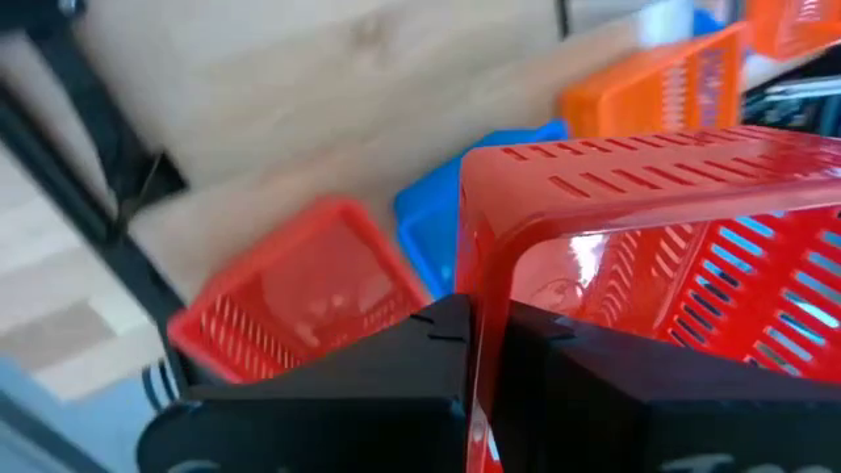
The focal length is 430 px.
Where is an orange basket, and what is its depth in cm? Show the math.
Position in the image: (666, 91)
Endpoints: (570, 123), (739, 73)
Size in the image = sqrt((739 - 570)^2 + (123 - 73)^2) = 176 px
Physical size ≈ 12.4 cm
Depth = focal length * physical size / size in the image = 430 * 12.4 / 176 = 30.3 cm
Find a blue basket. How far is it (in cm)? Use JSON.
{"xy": [427, 199], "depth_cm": 25.4}
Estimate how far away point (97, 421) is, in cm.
44.7
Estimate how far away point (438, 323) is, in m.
0.078
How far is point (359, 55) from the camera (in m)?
0.381
